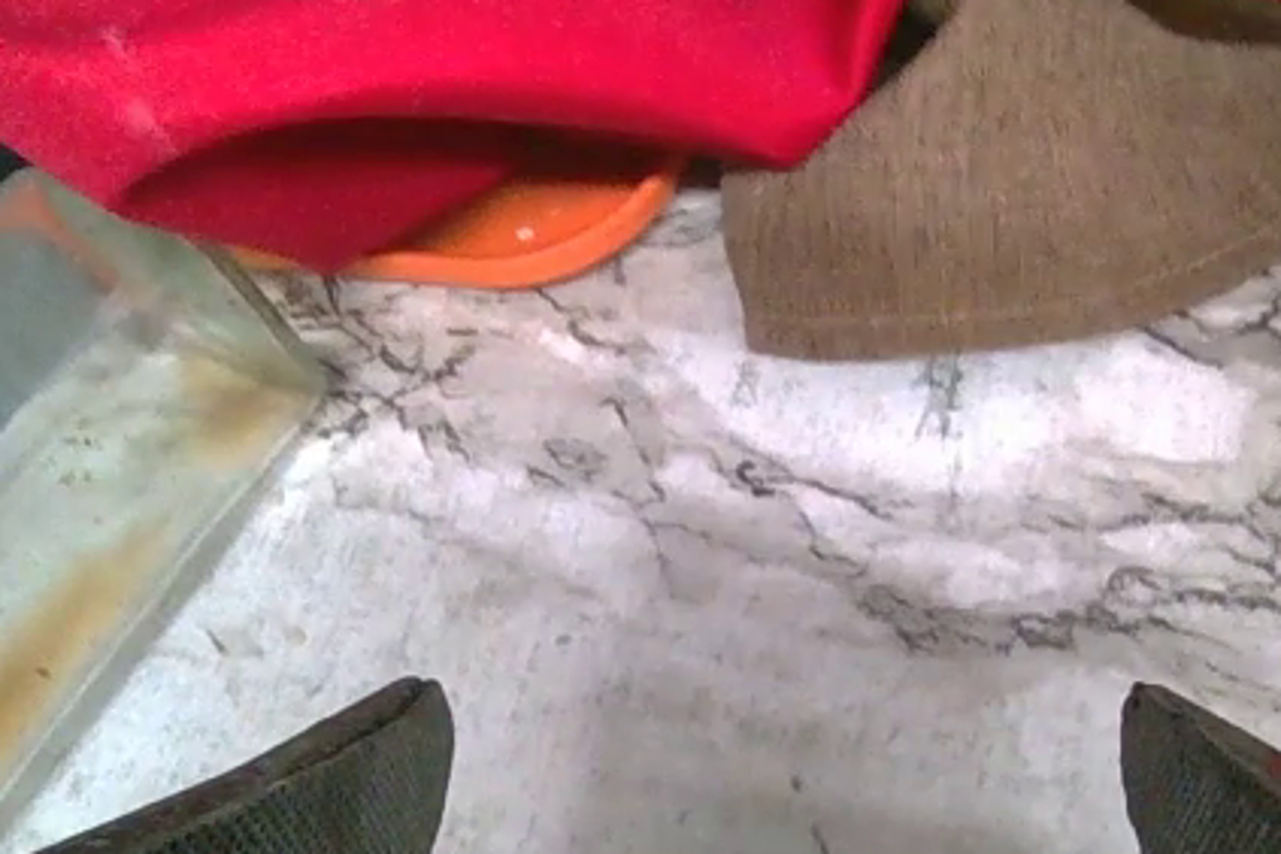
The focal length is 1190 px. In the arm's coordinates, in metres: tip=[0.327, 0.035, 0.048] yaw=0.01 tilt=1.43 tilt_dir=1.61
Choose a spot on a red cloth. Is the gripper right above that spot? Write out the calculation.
Red cloth: pixel (286, 43)
Spot straight below the gripper: (792, 813)
Error right in the image ≈ -0.057 m
Error up in the image ≈ 0.084 m
Image right, in the arm's axes = (cos(yaw), sin(yaw)) = (cos(0.01), sin(0.01)) = (1.000, 0.010)
Image up, in the arm's axes = (-sin(yaw), cos(yaw)) = (-0.010, 1.000)
Move = error right * image right + error up * image up = -0.057 * (1.000, 0.010) + 0.084 * (-0.010, 1.000) = (-0.058, 0.083) m
Goal = tip + move = (0.327, 0.035) + (-0.058, 0.083) = (0.269, 0.118) m
Length of the move = sqrt((-0.058)^2 + 0.083^2) = 0.101 m
Lined up (within 0.02 m)? 0.101 >= 0.02, so no
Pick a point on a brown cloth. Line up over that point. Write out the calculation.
Brown cloth: pixel (1106, 143)
Spot straight below the gripper: (792, 813)
Error right in the image ≈ 0.062 m
Error up in the image ≈ 0.117 m
Image right, in the arm's axes = (cos(yaw), sin(yaw)) = (cos(0.01), sin(0.01)) = (1.000, 0.010)
Image up, in the arm's axes = (-sin(yaw), cos(yaw)) = (-0.010, 1.000)
Move = error right * image right + error up * image up = 0.062 * (1.000, 0.010) + 0.117 * (-0.010, 1.000) = (0.061, 0.118) m
Goal = tip + move = (0.327, 0.035) + (0.061, 0.118) = (0.388, 0.153) m
Length of the move = sqrt(0.061^2 + 0.118^2) = 0.133 m
Lined up before the move (within 0.02 m)? 0.133 >= 0.02, so no
